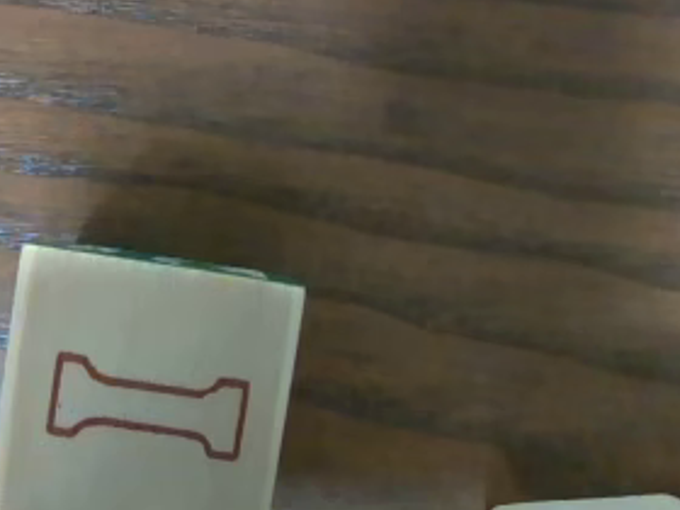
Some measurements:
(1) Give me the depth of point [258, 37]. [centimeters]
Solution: 11.0
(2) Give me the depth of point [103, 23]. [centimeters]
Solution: 10.6
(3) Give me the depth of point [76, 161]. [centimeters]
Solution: 10.6
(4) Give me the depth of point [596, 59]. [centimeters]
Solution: 11.7
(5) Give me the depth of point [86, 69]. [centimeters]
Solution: 10.6
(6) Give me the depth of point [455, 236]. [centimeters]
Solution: 11.4
